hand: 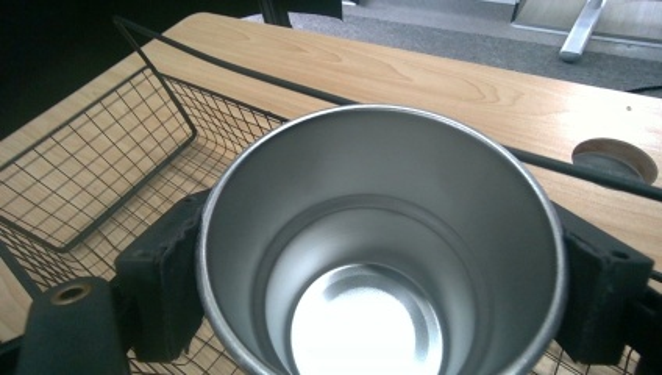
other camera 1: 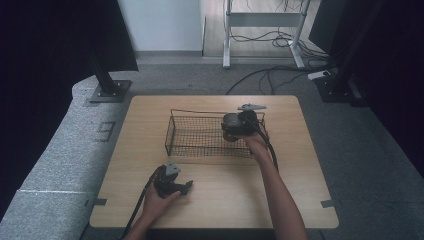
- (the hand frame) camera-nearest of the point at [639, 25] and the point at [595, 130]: the point at [595, 130]
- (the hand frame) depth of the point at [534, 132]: 10.6 inches
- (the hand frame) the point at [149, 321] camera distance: 2.5 inches
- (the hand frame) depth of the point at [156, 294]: 2.5 inches
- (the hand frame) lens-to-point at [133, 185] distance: 11.9 inches
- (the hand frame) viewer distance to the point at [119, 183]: 12.1 inches
